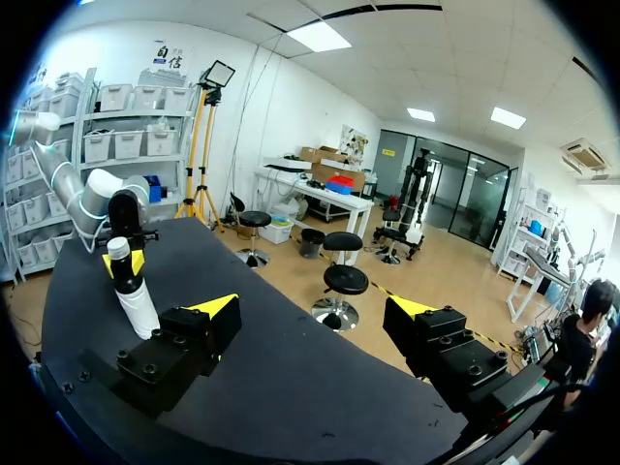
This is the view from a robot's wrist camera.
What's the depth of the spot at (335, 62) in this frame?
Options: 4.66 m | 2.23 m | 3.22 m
2.23 m
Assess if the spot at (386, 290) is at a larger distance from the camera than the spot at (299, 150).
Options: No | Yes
No
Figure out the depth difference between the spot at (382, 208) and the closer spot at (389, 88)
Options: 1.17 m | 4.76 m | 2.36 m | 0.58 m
2.36 m
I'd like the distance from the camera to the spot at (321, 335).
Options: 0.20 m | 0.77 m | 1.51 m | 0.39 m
0.39 m
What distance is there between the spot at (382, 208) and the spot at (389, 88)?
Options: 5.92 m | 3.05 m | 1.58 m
3.05 m
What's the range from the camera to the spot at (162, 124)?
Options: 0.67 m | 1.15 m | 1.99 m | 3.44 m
1.15 m
